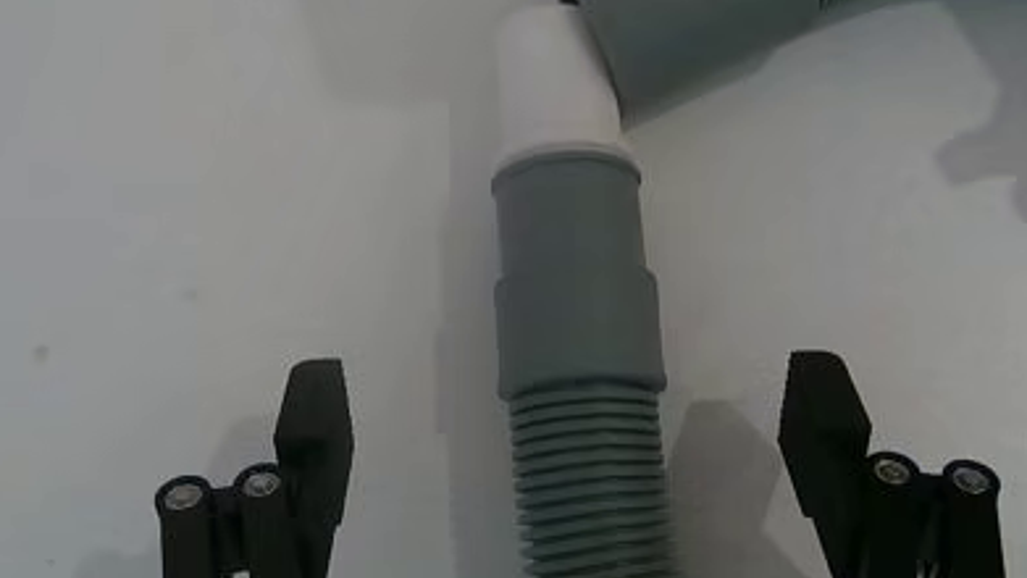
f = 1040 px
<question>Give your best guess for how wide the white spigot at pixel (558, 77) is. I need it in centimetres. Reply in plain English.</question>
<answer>The span of the white spigot at pixel (558, 77) from edge to edge is 1.6 cm.</answer>
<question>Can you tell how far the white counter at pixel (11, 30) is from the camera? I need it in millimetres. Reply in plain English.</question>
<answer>The distance between the lens and the white counter at pixel (11, 30) is 155 mm.</answer>
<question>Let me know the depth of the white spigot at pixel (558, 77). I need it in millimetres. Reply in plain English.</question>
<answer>From the viewpoint of this photo, the white spigot at pixel (558, 77) is 143 mm away.</answer>
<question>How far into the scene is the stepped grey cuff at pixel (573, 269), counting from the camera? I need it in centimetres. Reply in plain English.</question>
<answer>Seen from the camera, the stepped grey cuff at pixel (573, 269) lies at a depth of 12.8 cm.</answer>
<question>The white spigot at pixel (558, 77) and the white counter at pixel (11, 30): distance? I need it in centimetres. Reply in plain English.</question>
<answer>The distance from the white spigot at pixel (558, 77) to the white counter at pixel (11, 30) is 8.4 cm.</answer>
